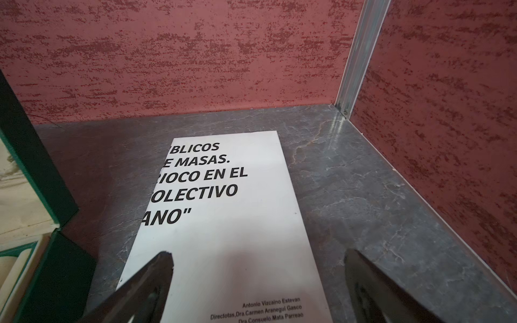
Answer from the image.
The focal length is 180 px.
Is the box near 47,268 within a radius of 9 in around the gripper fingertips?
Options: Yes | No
Yes
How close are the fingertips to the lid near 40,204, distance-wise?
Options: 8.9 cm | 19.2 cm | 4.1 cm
19.2 cm
